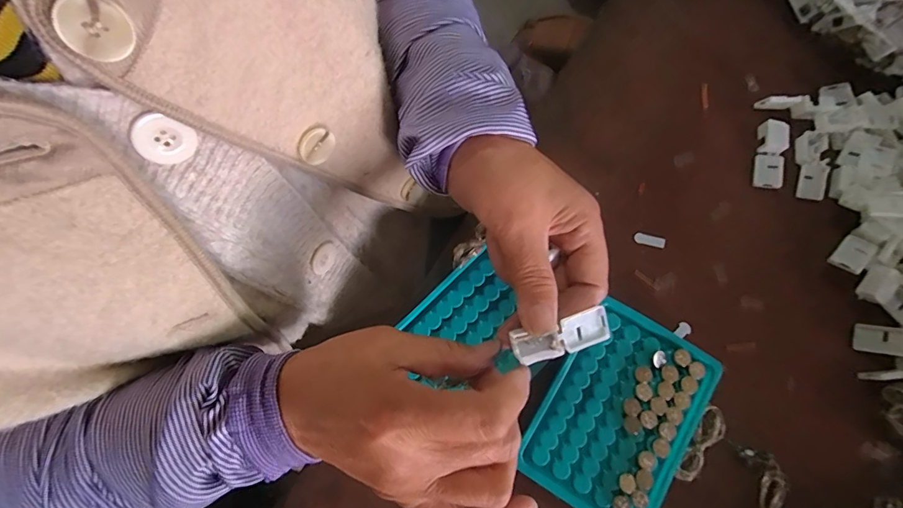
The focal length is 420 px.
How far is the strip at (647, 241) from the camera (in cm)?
33.1
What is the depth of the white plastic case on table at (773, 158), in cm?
33.9
